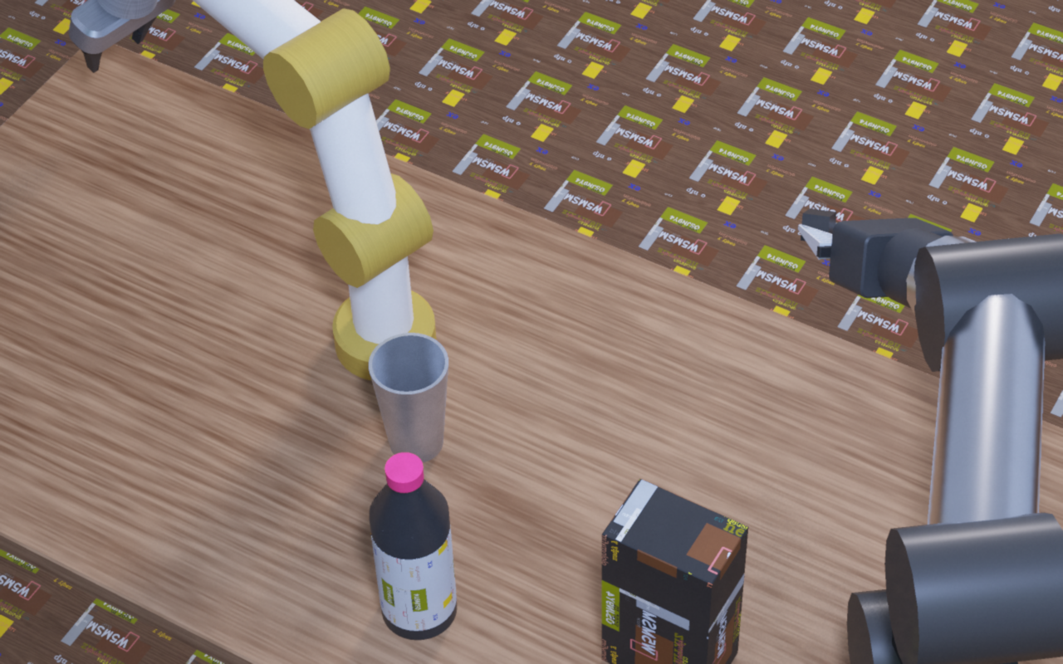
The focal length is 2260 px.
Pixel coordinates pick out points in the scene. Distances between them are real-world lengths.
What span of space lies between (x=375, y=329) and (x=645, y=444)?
268mm

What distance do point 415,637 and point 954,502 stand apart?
0.54 meters

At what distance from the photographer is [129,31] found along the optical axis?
7.228 feet

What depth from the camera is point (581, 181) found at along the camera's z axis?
11.731 feet

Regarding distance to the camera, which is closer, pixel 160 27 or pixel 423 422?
pixel 423 422

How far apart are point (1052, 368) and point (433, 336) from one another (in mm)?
1477

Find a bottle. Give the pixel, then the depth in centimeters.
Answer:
(413, 552), 181.7 centimeters

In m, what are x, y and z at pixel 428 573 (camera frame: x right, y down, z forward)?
(-0.084, 0.197, 1.844)

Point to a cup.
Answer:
[411, 393]

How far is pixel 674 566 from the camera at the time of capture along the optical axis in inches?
68.40

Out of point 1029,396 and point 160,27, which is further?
point 160,27

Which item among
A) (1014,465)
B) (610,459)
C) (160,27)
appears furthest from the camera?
(160,27)

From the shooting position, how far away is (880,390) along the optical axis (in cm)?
207.9

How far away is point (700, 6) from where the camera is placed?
3.84 meters

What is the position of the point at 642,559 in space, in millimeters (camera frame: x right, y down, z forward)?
(86, 176, 1753)

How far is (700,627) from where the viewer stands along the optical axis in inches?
69.99

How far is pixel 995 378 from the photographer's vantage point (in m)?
1.65

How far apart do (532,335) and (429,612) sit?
34.7cm

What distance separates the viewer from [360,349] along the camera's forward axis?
81.89 inches
